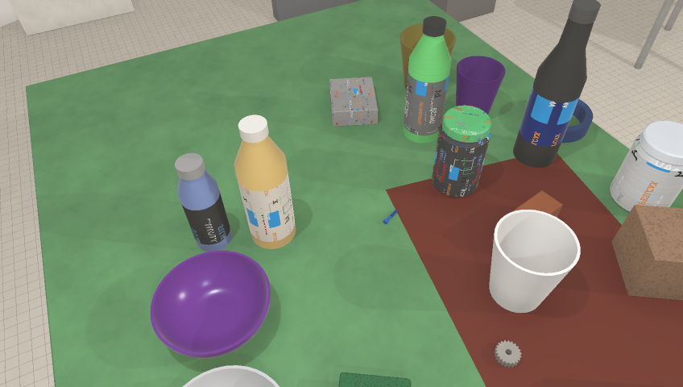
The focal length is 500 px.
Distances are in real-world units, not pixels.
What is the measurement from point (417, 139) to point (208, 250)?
1.138 feet

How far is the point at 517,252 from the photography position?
1.892 ft

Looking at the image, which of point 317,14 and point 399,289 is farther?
point 317,14

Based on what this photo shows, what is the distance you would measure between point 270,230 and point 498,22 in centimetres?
201.8

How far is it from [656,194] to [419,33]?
0.429 metres

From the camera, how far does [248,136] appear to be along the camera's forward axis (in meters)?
0.510

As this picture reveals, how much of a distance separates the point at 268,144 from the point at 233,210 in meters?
0.175

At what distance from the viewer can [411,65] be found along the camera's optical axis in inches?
26.75

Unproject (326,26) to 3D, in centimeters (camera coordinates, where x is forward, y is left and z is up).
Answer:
(100.5, 3.0, 33.8)

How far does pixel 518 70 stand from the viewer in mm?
884

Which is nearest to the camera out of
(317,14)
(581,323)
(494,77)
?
(581,323)

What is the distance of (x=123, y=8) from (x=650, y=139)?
2.418 meters

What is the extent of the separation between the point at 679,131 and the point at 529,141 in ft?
0.566

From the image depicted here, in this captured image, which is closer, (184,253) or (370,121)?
(184,253)

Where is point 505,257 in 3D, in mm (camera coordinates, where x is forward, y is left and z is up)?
(497, -164, -64)

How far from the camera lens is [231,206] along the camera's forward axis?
678mm

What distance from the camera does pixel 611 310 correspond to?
0.558 metres

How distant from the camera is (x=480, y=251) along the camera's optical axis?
0.618m

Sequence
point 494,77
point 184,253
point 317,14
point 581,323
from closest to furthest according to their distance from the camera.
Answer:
1. point 581,323
2. point 184,253
3. point 494,77
4. point 317,14

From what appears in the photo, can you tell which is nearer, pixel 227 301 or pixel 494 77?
pixel 227 301

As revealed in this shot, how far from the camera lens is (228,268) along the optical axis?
58.2 centimetres

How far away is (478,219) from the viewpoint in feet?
2.140

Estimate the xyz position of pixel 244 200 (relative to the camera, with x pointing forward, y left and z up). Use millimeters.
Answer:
(575, 112, -8)
